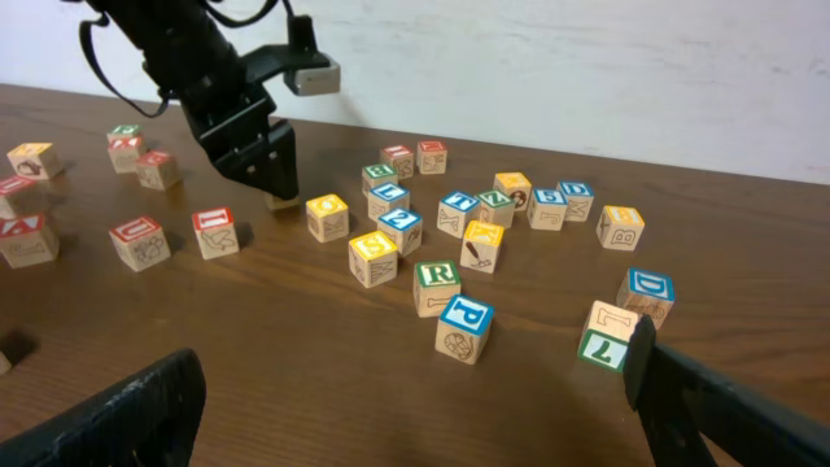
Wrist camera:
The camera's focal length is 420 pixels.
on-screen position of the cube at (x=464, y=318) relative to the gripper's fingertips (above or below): Above.
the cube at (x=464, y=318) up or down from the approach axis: Down.
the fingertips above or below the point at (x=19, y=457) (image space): Above.
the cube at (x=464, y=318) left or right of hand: Right.
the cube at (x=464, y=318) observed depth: 28 centimetres.
